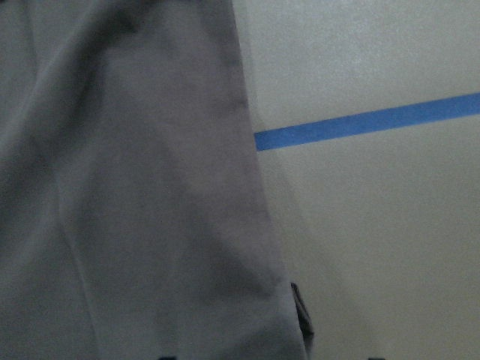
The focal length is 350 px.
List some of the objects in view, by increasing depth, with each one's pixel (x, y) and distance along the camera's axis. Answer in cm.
- blue tape strip: [454, 107], 16.6 cm
- gray cloth: [135, 223], 19.0 cm

